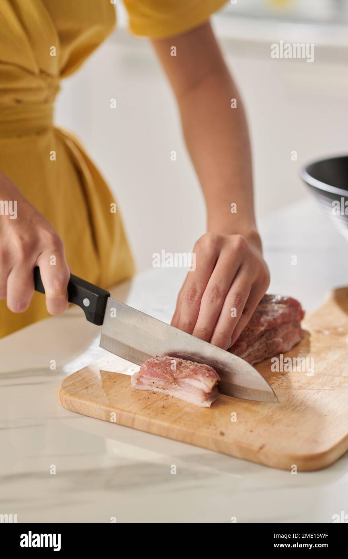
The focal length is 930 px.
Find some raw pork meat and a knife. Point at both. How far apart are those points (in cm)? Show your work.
Raw pork meat: pixel (179, 379), depth ≈ 80.3 cm
Knife: pixel (160, 340), depth ≈ 84.6 cm
Difference across the image ≈ 3.6 cm
Depth difference = 84.6 - 80.3 = 4.3 cm
Straight-line distance = √(difference across the image² + depth difference²) = √(3.6² + 4.3²) = 5.6 cm
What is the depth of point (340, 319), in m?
0.990
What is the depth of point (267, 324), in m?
0.905
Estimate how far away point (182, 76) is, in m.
1.083
